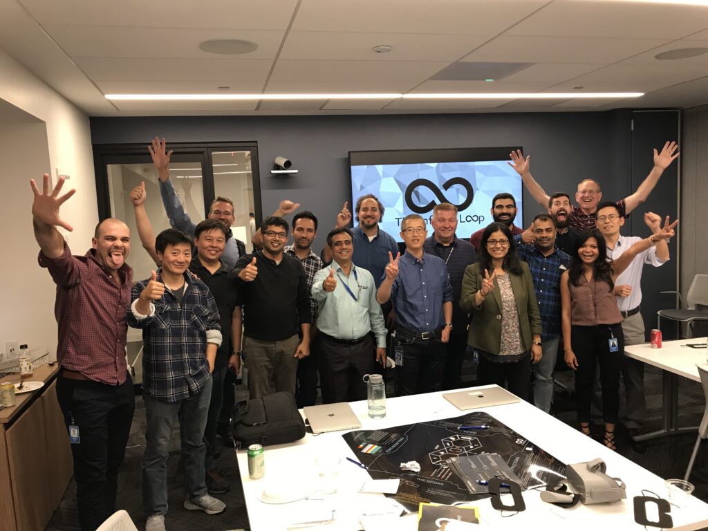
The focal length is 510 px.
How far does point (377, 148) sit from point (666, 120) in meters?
3.62

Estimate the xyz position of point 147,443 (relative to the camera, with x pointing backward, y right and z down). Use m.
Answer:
(-2.68, -1.08, 0.93)

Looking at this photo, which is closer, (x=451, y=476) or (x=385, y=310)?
(x=451, y=476)

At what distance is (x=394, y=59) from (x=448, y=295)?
1.70 m

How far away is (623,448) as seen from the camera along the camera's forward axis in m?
3.67

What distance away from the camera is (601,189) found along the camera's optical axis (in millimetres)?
6387

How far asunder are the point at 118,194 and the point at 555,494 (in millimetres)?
4946

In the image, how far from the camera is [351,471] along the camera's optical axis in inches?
77.4

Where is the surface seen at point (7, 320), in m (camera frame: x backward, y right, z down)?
(-3.68, -2.50, 0.40)

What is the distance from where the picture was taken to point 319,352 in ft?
11.3

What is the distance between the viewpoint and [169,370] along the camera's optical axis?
2.61 metres

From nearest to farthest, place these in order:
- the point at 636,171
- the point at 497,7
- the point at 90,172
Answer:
1. the point at 497,7
2. the point at 90,172
3. the point at 636,171

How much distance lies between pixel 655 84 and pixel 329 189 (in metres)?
3.35

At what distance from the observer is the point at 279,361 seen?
3.36 m

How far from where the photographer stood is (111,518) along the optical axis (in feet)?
4.90

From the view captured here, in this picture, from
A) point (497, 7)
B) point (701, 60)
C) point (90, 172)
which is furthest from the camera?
point (90, 172)

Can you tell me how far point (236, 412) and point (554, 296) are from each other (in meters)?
2.45

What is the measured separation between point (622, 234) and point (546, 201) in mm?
1875

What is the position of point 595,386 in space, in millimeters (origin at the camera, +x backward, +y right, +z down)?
(-4527, 2140, 1069)

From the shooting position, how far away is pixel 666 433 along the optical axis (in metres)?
3.81

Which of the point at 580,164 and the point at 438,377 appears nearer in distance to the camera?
the point at 438,377

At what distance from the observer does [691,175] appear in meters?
6.34

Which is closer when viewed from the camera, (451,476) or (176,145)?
(451,476)
